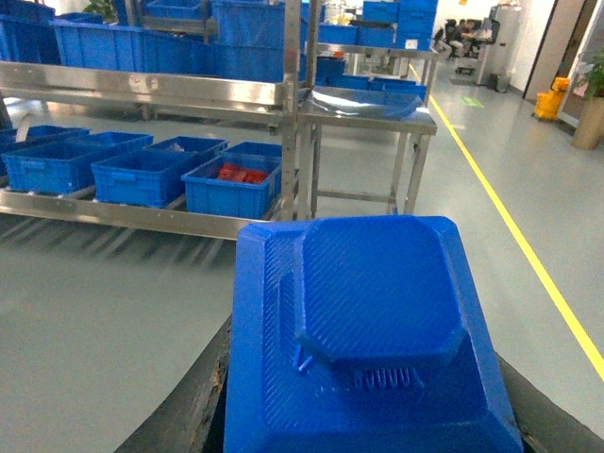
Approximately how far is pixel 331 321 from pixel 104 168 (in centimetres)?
183.6

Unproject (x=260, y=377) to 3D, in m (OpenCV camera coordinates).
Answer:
(-0.008, 0.023, 0.063)

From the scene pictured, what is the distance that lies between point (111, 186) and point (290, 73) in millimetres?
926

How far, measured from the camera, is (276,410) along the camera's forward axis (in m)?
0.061

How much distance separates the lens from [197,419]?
6.3 centimetres

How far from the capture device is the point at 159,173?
64.14 inches

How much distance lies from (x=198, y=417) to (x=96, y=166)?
1.843m

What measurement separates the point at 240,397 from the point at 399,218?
0.042 m

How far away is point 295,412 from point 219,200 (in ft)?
5.277

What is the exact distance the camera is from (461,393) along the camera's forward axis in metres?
0.065

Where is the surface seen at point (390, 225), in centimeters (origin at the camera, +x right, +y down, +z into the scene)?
(1.5, -0.2, 7.1)

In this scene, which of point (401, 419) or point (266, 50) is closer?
point (401, 419)

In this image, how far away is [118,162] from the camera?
72.24 inches

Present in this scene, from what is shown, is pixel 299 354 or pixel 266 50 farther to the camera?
pixel 266 50

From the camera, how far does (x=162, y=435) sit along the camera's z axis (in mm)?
60

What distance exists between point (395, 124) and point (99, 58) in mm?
1127

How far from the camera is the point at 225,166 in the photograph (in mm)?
1983

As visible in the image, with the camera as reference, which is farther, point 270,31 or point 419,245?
point 270,31

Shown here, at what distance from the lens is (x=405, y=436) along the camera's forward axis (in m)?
0.062

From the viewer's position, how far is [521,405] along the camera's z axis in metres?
0.067

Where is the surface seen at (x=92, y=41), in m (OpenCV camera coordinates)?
(-0.786, -0.703, 1.367)
